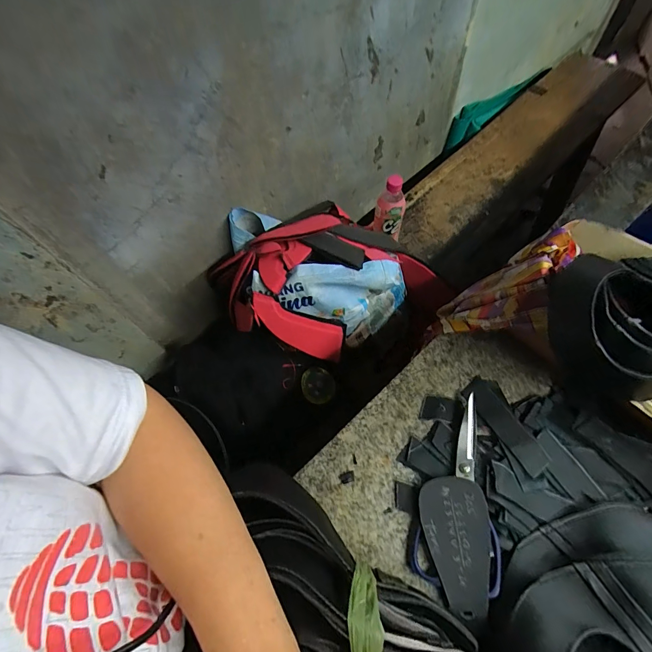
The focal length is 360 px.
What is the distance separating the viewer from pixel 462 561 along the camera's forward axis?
339mm

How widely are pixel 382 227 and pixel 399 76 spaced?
35.4cm

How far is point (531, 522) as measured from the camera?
1.163 ft

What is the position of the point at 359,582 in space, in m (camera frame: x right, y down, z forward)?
(0.025, 0.187, 0.263)

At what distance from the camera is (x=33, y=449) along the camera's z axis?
0.674 feet

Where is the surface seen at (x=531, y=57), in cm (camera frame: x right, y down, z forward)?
(69.5, -90.7, 121.6)

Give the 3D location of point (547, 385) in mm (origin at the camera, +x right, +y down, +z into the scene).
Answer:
(264, 71, 429)

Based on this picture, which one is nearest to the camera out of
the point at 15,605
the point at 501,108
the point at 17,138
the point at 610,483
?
the point at 15,605

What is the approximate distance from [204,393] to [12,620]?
46.4cm

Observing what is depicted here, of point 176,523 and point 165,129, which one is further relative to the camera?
point 165,129

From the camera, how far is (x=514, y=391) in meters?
0.43

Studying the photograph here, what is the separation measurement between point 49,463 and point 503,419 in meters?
0.42

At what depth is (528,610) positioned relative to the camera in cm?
30.5

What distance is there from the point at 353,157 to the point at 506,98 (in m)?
0.76

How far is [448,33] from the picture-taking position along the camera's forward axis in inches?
32.91

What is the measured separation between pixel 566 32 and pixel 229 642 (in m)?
1.81

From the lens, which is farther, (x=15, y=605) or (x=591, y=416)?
(x=591, y=416)

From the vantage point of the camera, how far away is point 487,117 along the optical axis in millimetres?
1162

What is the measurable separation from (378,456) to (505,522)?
135 mm

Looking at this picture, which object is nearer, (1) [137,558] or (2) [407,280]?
(1) [137,558]

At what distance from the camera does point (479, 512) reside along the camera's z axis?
0.35m

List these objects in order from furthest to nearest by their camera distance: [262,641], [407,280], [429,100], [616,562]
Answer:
[429,100] > [407,280] > [616,562] > [262,641]

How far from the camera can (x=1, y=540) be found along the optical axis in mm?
180
